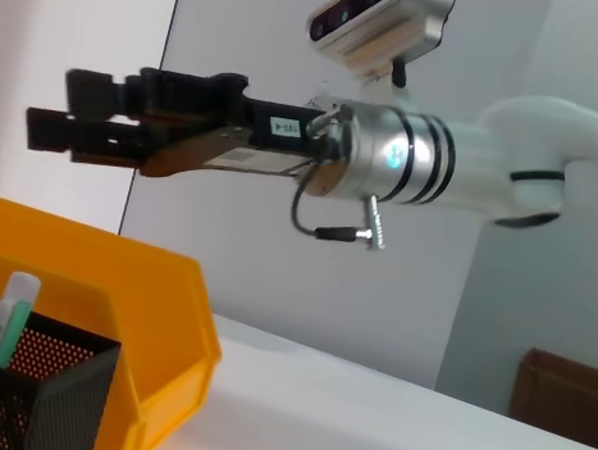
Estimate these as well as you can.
pen holder visible:
Yep
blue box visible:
Nope
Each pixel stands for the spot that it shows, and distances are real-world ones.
point 543,390 to point 133,9 straight line:
1.956 m
